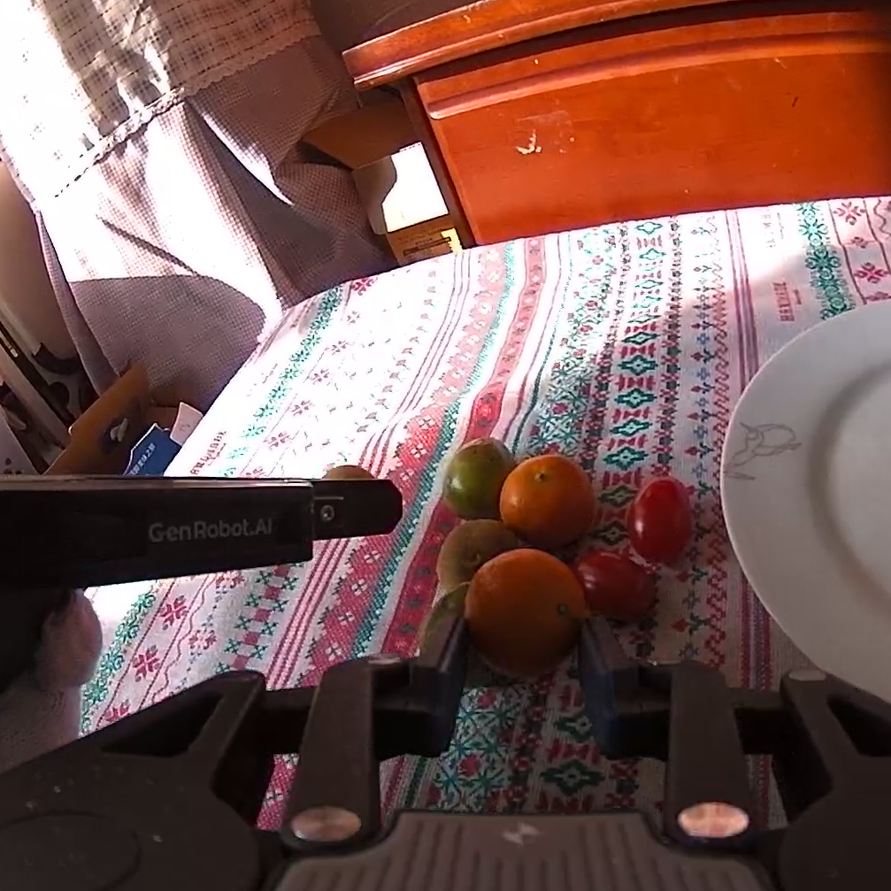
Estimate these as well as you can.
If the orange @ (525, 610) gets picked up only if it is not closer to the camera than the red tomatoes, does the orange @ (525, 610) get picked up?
No

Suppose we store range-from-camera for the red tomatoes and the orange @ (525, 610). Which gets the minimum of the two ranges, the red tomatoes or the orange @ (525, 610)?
The orange

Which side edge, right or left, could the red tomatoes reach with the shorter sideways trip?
Right

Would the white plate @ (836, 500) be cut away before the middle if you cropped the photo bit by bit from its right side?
Yes

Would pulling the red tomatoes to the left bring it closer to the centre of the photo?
Yes

